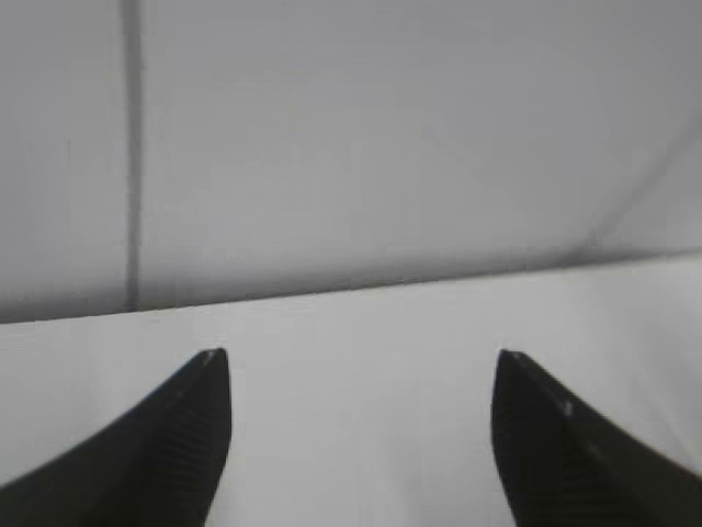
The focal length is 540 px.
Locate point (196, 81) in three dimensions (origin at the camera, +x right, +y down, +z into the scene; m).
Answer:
(-0.058, -0.061, 0.203)

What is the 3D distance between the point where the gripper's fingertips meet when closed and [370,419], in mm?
167

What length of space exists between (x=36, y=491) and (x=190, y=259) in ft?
0.714

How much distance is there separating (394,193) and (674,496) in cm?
24.1

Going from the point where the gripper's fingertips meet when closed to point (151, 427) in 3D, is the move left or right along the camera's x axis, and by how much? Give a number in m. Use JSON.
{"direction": "left", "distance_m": 0.033}

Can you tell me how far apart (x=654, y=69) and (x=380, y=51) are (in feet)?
0.582

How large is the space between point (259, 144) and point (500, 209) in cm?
18.2

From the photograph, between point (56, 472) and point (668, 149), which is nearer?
point (56, 472)

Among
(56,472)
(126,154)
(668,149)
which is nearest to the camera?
(56,472)

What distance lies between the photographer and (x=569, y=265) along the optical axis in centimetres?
45.4

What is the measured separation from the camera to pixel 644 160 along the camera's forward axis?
372mm

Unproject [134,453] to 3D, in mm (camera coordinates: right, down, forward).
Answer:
(-31, 29, 77)

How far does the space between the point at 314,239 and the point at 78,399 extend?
0.455ft

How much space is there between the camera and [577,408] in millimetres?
92

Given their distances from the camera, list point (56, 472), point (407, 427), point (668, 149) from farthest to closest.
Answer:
point (668, 149), point (407, 427), point (56, 472)

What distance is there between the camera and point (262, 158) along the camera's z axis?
24.3cm

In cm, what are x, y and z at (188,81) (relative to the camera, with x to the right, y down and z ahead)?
(-6.1, -6.1, 20.2)

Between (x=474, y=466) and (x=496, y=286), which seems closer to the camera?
(x=474, y=466)

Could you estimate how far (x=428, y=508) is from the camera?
0.259 meters

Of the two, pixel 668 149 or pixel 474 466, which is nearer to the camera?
pixel 474 466

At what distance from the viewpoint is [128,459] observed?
7.6cm

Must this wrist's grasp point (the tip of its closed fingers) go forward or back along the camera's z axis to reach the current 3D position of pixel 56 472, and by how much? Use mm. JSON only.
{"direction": "back", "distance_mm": 48}

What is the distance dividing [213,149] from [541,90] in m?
0.171

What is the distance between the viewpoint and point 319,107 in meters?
0.233

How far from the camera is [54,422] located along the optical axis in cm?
22.3

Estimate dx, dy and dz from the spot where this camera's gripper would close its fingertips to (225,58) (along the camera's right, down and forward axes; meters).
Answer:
(-0.049, -0.101, 0.080)

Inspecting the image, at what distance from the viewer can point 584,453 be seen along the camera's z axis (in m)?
0.079
